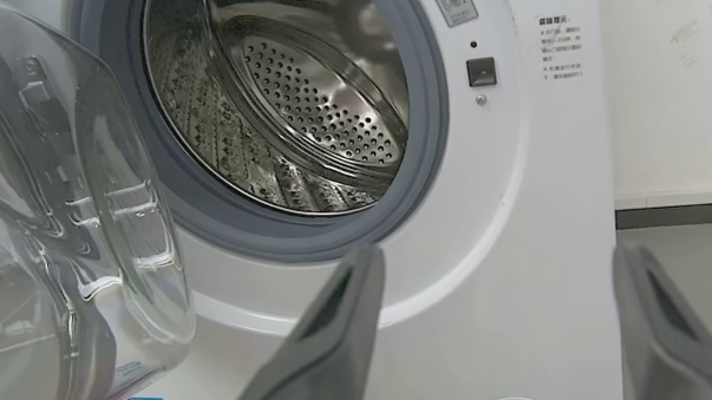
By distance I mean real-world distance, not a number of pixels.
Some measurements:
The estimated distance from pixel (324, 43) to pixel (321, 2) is 5.6 centimeters.
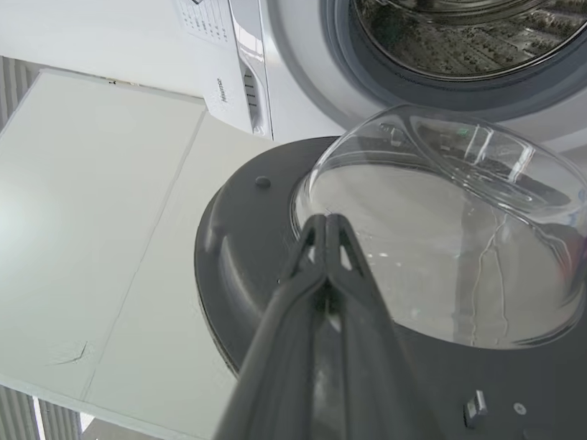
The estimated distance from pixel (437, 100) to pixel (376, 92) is 9.5 centimeters.
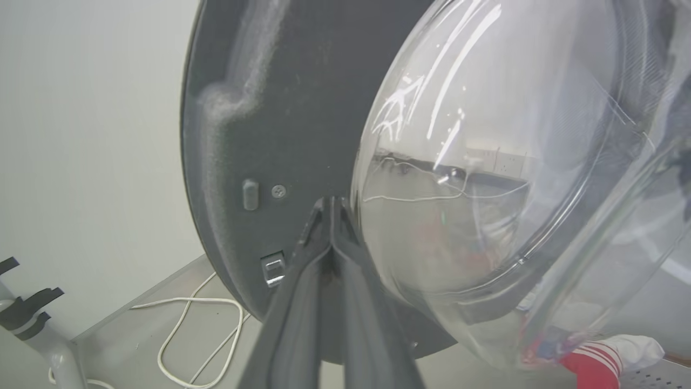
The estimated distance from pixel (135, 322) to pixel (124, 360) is 12.5 centimeters.
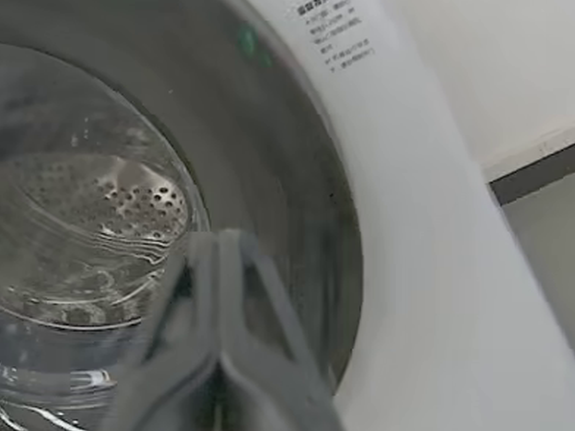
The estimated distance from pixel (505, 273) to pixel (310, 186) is 16.2 centimeters.
